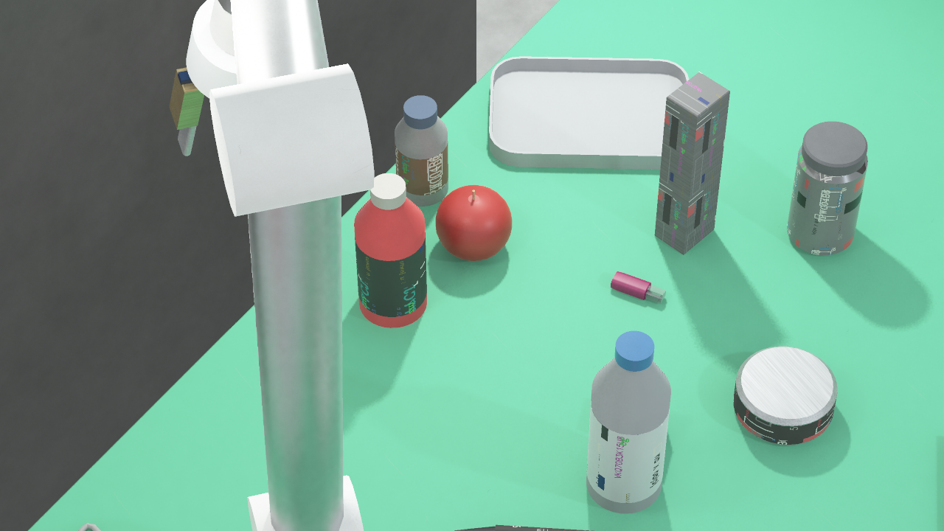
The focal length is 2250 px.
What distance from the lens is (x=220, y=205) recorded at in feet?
8.10

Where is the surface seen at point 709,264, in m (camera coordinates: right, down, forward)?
(0.213, -0.001, 2.019)

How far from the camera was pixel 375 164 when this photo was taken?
2.74 m

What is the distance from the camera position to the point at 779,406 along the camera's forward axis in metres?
1.87

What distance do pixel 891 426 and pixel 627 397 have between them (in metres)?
0.28

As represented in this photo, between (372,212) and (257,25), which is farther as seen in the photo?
(372,212)

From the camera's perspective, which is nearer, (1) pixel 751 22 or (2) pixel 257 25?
(2) pixel 257 25

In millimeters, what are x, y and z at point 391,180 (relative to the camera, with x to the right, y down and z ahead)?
(-67, -71, 1883)

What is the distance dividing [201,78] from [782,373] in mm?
563

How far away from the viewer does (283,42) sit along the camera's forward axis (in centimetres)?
129.5

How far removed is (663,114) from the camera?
7.022 ft

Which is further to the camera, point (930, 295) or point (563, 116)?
point (563, 116)

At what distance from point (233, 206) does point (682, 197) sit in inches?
31.77

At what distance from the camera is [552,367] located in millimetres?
1942

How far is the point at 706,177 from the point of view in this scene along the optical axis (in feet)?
6.47

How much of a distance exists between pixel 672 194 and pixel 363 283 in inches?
11.21

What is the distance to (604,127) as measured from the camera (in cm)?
212.9

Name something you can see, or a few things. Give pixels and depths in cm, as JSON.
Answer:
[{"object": "tray", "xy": [580, 111], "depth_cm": 214.3}, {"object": "bottle", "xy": [422, 152], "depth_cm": 201.3}]
